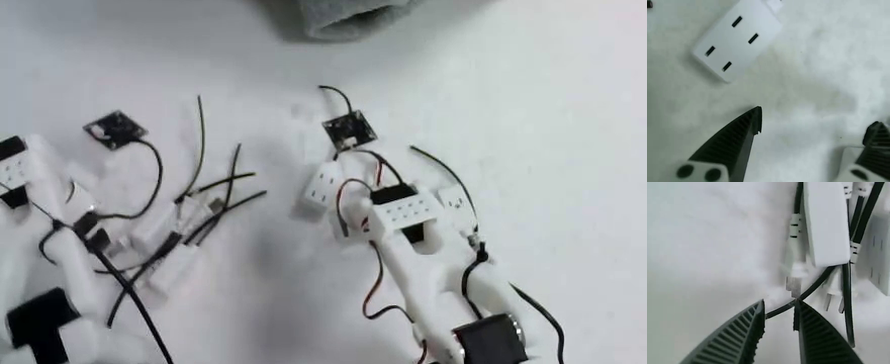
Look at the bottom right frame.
**What distance is the spot at x=711, y=343 from the camera at (centimeters)? Just the number.**
9.2

**What distance is the spot at x=820, y=329 from the camera at (centimeters)? Just the number.**
10.3

**What distance is the spot at x=673, y=201 from the camera at (centimeters)? Just the number.**
13.5

